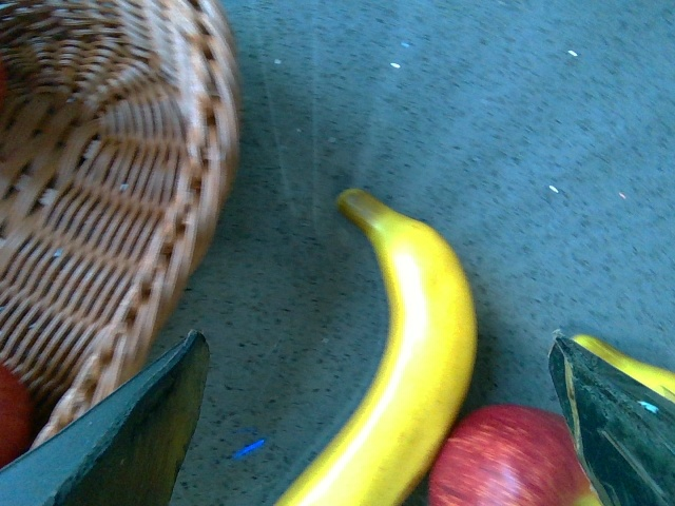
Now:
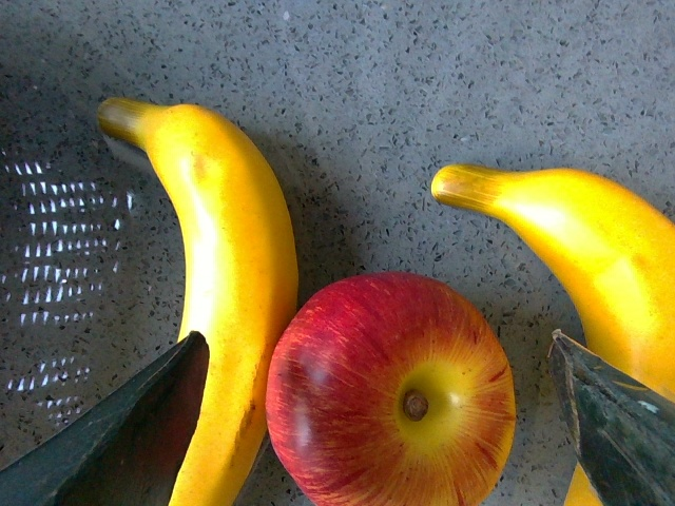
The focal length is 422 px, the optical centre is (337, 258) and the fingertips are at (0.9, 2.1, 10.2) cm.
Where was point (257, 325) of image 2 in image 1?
[442, 415]
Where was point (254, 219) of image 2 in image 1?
[464, 336]
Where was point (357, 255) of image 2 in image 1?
[493, 374]
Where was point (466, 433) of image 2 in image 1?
out of view
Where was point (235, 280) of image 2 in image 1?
[439, 377]
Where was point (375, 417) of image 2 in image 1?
out of view
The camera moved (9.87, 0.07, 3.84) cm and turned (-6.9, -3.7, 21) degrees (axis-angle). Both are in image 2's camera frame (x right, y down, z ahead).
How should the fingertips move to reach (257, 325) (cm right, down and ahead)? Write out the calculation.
Same point in image 1: (442, 415)
Lens distortion: small
With the camera's turn undone = (442, 415) rotated by (6.9, 3.7, -21) degrees = (507, 311)
Disparity in x = 507 - 257 = 250 px
Pixels from centre = 507 - 337 = 170 px
Depth = (focal length * move right - pixels from centre * move ahead) / disparity = (422 * 9.87 - 170 * 3.84) / 250 = (4165.14 - 652.8) / 250 = 3512.34 / 250 = 14.0 cm
Right of the camera = (x - centre x) * depth / focal length = (257 - 337) * 14.0 / 422 = -2.7 cm
Down from the camera = (y - centre y) * depth / focal length = (325 - 258) * 14.0 / 422 = 2.2 cm
Offset = (right, down, depth) - fingertips = (-2.7, 2.2, 14.0) - (0.9, 2.1, 10.2) = (-3.6, 0.1, 3.8) cm
If I closed now, would that point be between the fingertips? no
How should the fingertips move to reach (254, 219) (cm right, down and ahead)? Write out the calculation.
Same point in image 1: (464, 336)
Lens distortion: small
With the camera's turn undone = (464, 336) rotated by (6.9, 3.7, -21) degrees = (503, 231)
Disparity in x = 503 - 254 = 249 px
Pixels from centre = 503 - 337 = 166 px
Depth = (focal length * move right - pixels from centre * move ahead) / disparity = (422 * 9.87 - 166 * 3.84) / 249 = (4165.14 - 637.44) / 249 = 3527.7 / 249 = 14.2 cm
Right of the camera = (x - centre x) * depth / focal length = (254 - 337) * 14.2 / 422 = -2.8 cm
Down from the camera = (y - centre y) * depth / focal length = (219 - 258) * 14.2 / 422 = -1.3 cm
Offset = (right, down, depth) - fingertips = (-2.8, -1.3, 14.2) - (0.9, 2.1, 10.2) = (-3.7, -3.4, 4.0) cm
If I closed now, would that point be between the fingertips? no
